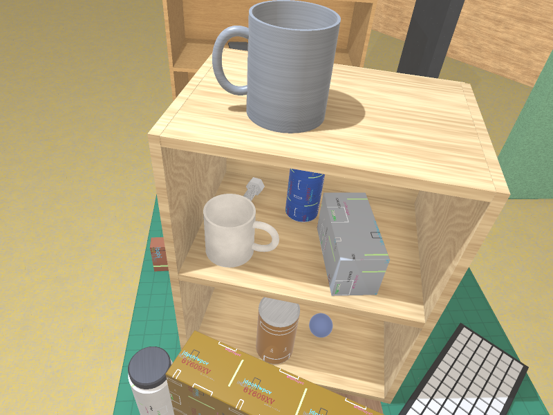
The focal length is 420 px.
**Report the depth value at the mug located at (285,63). I need it in inches.**
It's 15.7 in away.

**what's the real distance the can located at (276,330) to the jar located at (151,381)
I need it in inches.**
Close to 7.7 in.

**Looking at this photo, would you say the jar located at (151,381) is nearer to the camera than the spot at pixel (399,193)?**
yep

**Identify the one closer to the camera: the can located at (276,330) or the box located at (351,245).**
The box.

**How much farther off is the spot at pixel (113,196) than the spot at pixel (177,367) in inches?**
64.7 in behind.

**Which of these two is further from the camera: the spot at pixel (362,326), the spot at pixel (369,171)?**
The spot at pixel (362,326) is deeper.

**What is the depth value of the spot at pixel (273,216) in inches?**
26.6 in or so.

